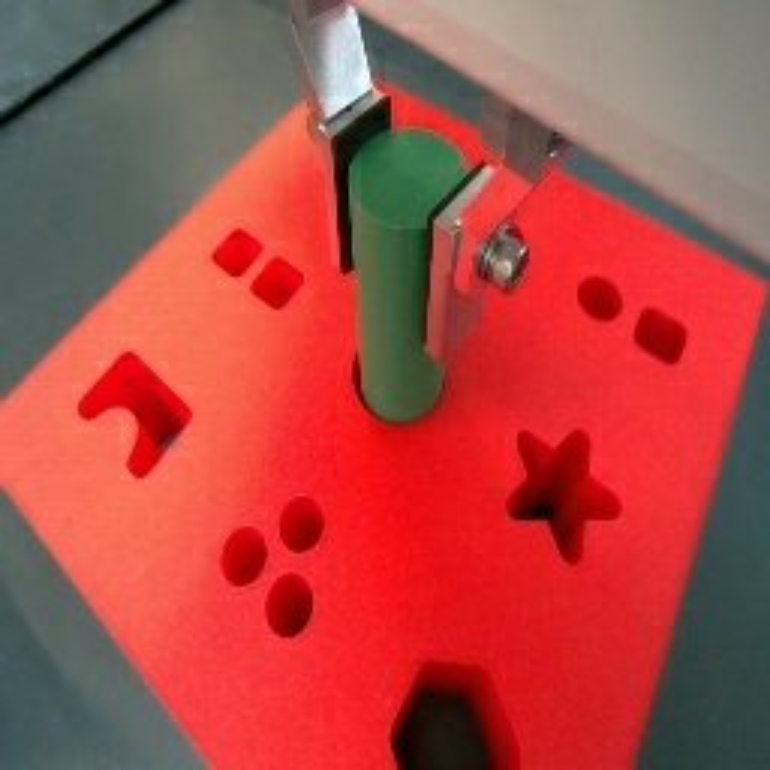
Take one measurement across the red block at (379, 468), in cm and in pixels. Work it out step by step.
Actual size ≈ 24.4 cm
Edges: (34, 373), (689, 553)
Size in pixels = sqrt((689 - 34)^2 + (553 - 373)^2) = 679 px
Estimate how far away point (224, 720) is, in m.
0.13
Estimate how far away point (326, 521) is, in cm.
15.7
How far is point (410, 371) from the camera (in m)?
0.15
